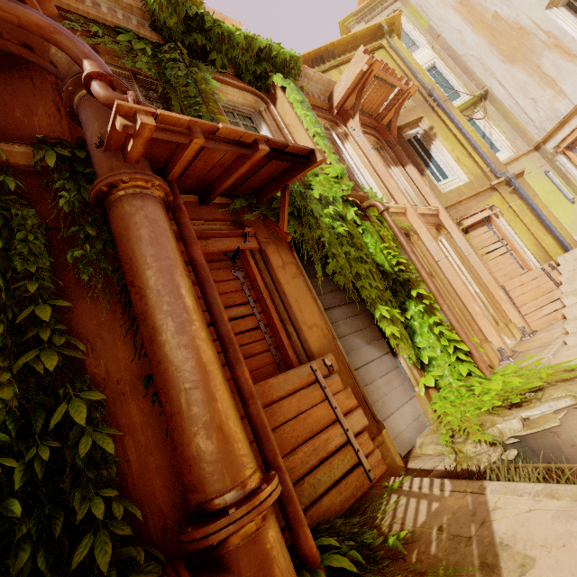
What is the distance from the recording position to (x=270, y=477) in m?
2.11

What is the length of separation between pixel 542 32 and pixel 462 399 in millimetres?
14945

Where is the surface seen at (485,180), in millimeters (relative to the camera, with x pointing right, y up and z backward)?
(6887, 3766, -10086)

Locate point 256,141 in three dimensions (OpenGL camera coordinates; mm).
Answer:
(-335, 1533, -3020)

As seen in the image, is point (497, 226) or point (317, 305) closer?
point (317, 305)

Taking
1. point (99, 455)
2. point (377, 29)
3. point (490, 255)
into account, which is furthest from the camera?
point (377, 29)

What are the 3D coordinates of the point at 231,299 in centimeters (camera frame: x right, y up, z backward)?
(-78, -15, -393)

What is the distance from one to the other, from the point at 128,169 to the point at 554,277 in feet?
37.2

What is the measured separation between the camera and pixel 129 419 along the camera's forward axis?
2.31m

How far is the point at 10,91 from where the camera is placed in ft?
10.8

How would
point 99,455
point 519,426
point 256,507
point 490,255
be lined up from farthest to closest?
point 490,255 → point 519,426 → point 99,455 → point 256,507

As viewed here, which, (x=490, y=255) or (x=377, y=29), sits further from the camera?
(x=377, y=29)

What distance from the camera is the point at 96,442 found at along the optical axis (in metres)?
1.96

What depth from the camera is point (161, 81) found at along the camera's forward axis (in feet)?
17.6

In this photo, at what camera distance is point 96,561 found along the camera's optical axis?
65.5 inches

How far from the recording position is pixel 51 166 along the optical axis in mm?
2738

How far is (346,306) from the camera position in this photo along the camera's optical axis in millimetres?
5242

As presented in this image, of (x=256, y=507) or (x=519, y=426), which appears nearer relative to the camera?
(x=256, y=507)

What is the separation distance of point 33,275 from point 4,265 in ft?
0.62

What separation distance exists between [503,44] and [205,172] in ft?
53.3

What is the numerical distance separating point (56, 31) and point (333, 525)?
5244 mm

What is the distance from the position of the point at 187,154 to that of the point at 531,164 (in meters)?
15.6

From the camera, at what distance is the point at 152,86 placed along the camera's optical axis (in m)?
5.55
